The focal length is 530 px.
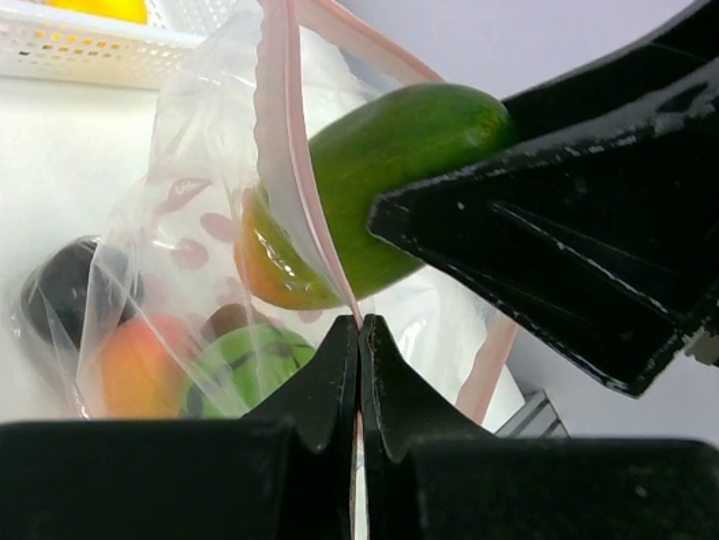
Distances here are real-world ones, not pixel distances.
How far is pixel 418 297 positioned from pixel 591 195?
50.8cm

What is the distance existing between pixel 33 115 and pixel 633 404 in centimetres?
70.1

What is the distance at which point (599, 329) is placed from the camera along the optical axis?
5.07 inches

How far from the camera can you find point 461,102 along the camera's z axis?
0.148m

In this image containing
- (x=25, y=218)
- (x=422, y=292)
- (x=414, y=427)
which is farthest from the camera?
(x=422, y=292)

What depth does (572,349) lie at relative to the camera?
5.10 inches

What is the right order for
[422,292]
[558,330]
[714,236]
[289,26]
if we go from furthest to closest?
[422,292], [289,26], [558,330], [714,236]

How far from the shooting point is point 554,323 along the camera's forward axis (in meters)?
0.133

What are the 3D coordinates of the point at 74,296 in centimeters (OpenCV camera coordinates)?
(-16.4, 1.5, 30.3)

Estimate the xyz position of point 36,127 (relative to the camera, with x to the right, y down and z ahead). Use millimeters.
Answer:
(-243, -107, 393)

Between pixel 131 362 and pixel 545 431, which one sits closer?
pixel 131 362

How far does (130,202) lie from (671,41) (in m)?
0.370

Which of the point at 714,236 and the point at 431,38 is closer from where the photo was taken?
the point at 714,236

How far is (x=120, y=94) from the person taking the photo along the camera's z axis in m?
0.459

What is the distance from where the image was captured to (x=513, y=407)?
0.668 metres

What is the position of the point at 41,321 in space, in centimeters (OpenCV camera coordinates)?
(-18.6, 3.0, 30.8)

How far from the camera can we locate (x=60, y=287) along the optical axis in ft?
0.991

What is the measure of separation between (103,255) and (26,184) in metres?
0.106

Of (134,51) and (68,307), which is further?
(134,51)

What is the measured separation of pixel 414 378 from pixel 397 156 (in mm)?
69

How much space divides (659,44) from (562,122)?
0.110 feet

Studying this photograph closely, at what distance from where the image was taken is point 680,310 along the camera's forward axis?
0.367 feet

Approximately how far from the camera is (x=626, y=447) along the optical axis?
34mm
